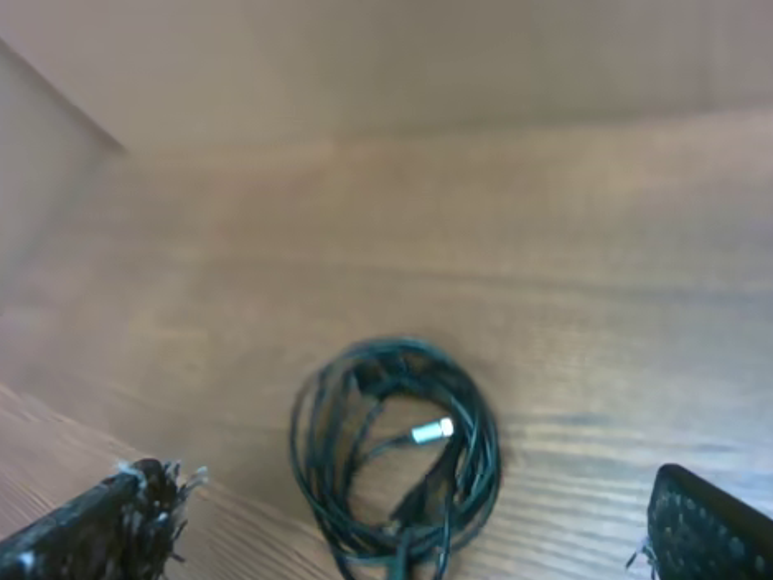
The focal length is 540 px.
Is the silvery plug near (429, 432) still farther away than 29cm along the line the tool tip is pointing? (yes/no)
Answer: No
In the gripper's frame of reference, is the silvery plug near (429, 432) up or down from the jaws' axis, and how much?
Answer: Down by 16.9cm
